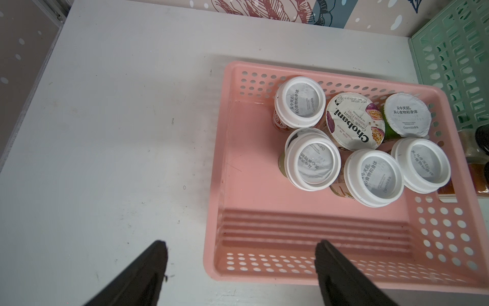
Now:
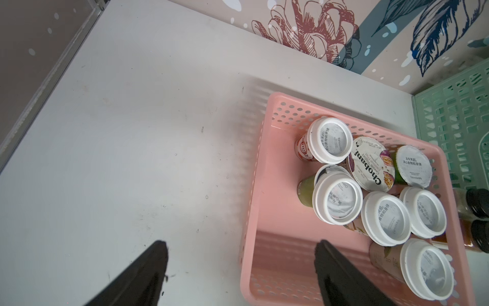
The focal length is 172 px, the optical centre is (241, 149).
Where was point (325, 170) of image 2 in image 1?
[297, 134]
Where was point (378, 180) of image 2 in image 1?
[365, 138]
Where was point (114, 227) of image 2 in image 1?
[97, 229]
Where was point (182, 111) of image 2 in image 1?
[150, 107]
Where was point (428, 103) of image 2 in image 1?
[427, 42]
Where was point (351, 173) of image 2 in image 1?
[330, 134]
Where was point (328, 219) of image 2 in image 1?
[303, 186]
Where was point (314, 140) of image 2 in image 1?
[281, 105]
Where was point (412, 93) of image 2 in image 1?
[409, 35]
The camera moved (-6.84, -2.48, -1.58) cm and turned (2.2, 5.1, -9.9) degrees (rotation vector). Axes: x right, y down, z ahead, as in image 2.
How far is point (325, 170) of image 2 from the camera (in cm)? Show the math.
Same point in image 1: (297, 134)
Lens distortion: small
With the camera's turn undone = (297, 134) rotated by (-2.2, -5.1, 9.9) degrees = (282, 149)
Shift in x = 282 − 325 = -43 px
Pixels from centre = 282 − 241 = 41 px
Depth = (focal length × move right − pixels from centre × move ahead) / shift = (172 × (-6.84) − 41 × (-1.58)) / (-43) = (-1176.48 − (-64.78)) / (-43) = -1111.7 / (-43) = 25.9 cm
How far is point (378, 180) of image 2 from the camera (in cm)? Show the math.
Same point in image 1: (365, 138)
Lens distortion: small
With the camera's turn undone = (365, 138) rotated by (-2.2, -5.1, 9.9) degrees = (343, 164)
Shift in x = 343 − 378 = -35 px
Pixels from centre = 343 − 241 = 102 px
Depth = (focal length × move right − pixels from centre × move ahead) / shift = (172 × (-6.84) − 102 × (-1.58)) / (-35) = (-1176.48 − (-161.16)) / (-35) = -1015.32 / (-35) = 29.0 cm
